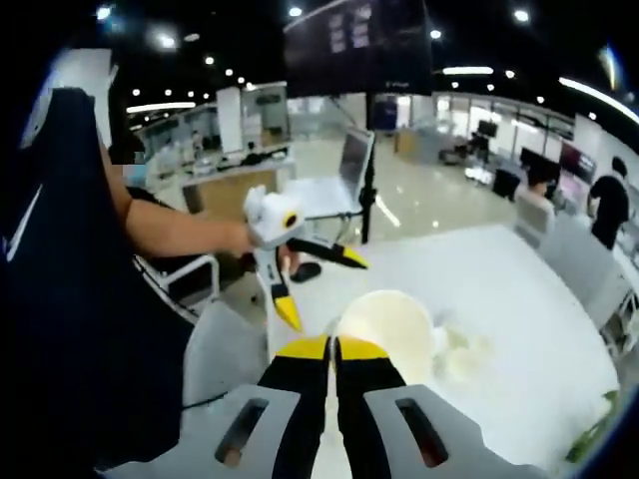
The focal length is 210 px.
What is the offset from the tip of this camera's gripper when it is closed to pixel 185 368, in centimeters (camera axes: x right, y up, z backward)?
(-25.2, -15.4, -11.5)

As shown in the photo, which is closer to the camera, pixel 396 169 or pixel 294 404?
pixel 294 404

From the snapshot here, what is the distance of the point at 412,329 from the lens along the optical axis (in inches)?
4.94

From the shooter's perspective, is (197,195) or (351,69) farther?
(197,195)

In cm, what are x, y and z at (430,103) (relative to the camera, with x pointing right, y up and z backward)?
(245.8, 342.2, -394.1)

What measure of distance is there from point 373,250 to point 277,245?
0.483m

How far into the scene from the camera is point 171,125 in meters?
3.639

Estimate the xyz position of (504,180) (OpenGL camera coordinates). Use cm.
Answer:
(347.5, 125.1, -303.0)

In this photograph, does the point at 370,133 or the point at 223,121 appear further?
the point at 223,121

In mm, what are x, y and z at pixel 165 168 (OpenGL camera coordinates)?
(-4421, 1998, -4131)

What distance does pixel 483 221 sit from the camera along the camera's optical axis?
2.702m

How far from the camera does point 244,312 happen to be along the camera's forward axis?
1.321 meters

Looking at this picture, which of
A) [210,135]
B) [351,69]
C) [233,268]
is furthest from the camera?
[210,135]

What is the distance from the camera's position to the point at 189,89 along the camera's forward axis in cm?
322.5

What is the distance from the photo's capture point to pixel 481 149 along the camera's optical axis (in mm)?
3532

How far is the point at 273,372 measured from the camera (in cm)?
7.3

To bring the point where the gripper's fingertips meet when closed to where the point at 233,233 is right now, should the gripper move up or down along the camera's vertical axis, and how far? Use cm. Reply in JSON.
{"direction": "up", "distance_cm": 7.1}

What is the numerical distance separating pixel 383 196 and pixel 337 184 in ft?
8.809

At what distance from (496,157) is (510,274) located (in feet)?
15.112

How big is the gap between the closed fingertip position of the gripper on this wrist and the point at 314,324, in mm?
401

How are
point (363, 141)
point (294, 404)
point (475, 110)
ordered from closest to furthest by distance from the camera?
point (294, 404) → point (363, 141) → point (475, 110)

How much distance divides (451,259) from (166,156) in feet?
20.602

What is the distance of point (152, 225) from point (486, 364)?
0.773 meters

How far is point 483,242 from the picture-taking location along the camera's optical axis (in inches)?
29.78

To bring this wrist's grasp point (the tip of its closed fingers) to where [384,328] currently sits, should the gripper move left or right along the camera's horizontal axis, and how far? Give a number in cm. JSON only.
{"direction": "right", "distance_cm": 2.4}

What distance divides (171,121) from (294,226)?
6032 mm

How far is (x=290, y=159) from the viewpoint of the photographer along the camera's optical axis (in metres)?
1.840
